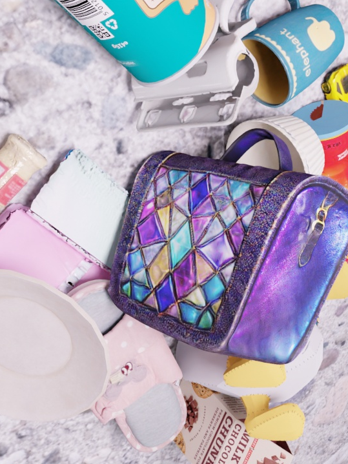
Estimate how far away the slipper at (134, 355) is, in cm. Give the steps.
Edges: (108, 280), (143, 451)
Physical size across the view ≈ 19.8 cm
Size in the image = √((143 − 108)² + (451 − 280)²) = 175 px
Focal length ≈ 590 px
Depth = focal length × physical size ÷ size in the image = 590 × 19.8 ÷ 175 = 66.8 cm
